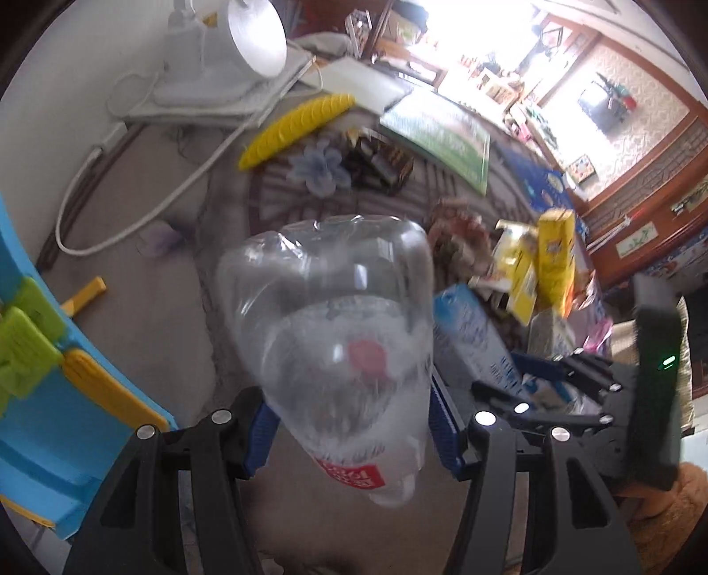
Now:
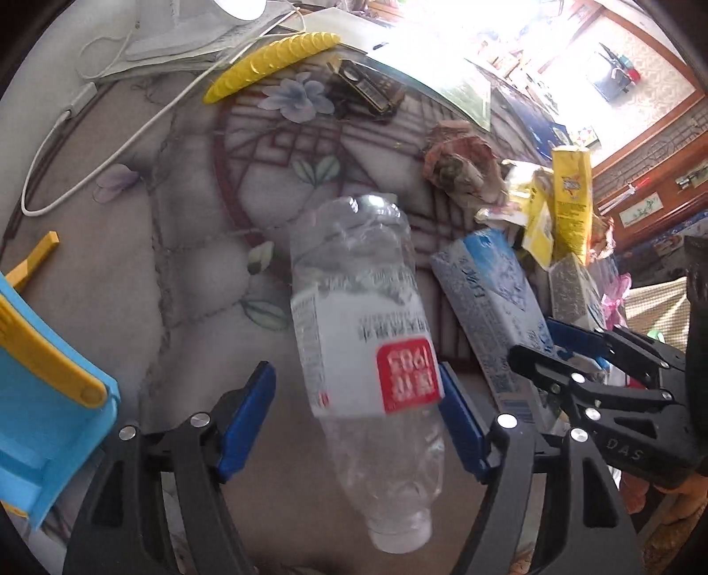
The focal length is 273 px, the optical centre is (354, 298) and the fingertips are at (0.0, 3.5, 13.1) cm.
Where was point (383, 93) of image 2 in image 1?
[394, 166]
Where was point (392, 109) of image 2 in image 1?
[401, 181]
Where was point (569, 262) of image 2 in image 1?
[548, 315]
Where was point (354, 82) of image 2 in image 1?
[369, 157]
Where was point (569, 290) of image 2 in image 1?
[543, 337]
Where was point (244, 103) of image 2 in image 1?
[274, 173]
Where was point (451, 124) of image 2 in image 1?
[451, 201]
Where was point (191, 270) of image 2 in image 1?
[238, 328]
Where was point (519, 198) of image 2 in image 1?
[506, 264]
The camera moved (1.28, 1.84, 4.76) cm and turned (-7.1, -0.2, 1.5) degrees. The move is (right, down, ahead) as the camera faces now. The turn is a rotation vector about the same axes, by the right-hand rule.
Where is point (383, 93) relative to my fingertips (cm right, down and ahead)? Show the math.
Same point in image 1: (394, 166)
Lens distortion: too large to triangulate
Estimated depth ≈ 21.5 cm
Right of the camera ≈ 2.9 cm
Down from the camera ≈ -20.5 cm
From the fingertips = (right, down, depth) - fingertips = (2.9, -20.5, 21.5) - (0.0, 3.5, 13.1) = (2.9, -24.0, 8.4) cm
Between the fingers? no
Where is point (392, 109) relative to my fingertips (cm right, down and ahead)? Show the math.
Same point in image 1: (401, 181)
Lens distortion: too large to triangulate
Estimated depth ≈ 22.0 cm
Right of the camera ≈ 3.7 cm
Down from the camera ≈ -18.7 cm
From the fingertips = (right, down, depth) - fingertips = (3.7, -18.7, 22.0) - (0.0, 3.5, 13.1) = (3.7, -22.2, 8.9) cm
Between the fingers? no
